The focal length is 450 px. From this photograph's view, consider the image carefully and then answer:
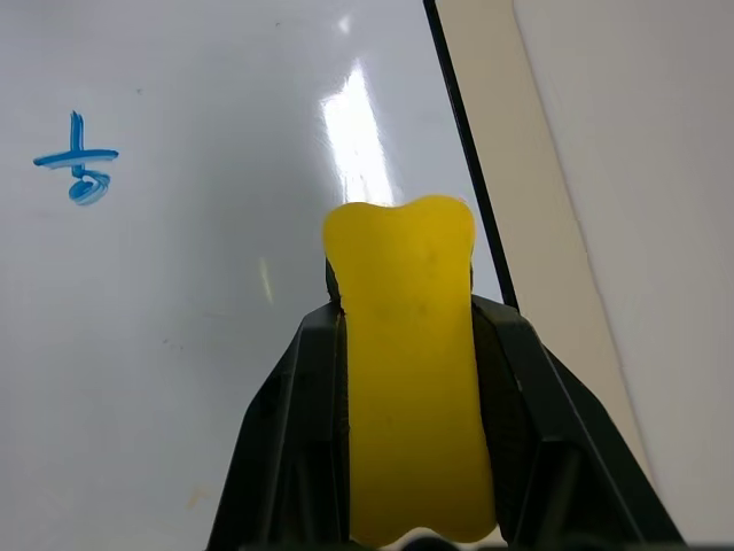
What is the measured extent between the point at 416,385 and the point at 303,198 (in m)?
0.10

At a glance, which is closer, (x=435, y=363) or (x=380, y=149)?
(x=435, y=363)

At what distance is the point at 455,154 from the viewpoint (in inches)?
6.61

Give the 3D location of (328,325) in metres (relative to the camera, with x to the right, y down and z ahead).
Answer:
(-0.006, 0.009, 0.084)

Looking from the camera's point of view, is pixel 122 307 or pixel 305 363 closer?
pixel 305 363

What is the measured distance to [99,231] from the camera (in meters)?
0.16

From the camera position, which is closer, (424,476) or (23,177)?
(424,476)

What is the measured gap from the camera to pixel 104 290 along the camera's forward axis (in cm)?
15.5

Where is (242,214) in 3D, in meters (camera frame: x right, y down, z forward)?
(-0.042, -0.022, 0.160)

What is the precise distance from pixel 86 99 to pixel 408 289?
0.482 feet

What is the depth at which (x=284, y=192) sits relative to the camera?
0.532 feet

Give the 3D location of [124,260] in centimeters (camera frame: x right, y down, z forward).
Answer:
(-8.2, -0.5, 15.6)

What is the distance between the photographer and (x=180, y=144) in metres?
0.16

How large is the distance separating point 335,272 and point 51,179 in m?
0.13

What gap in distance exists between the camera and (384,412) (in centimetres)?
7.9

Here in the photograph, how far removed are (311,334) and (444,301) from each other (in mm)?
26

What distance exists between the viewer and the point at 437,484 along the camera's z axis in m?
0.08

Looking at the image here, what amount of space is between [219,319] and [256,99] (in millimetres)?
81

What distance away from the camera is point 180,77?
164 millimetres

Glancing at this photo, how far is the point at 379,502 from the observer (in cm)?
7.5
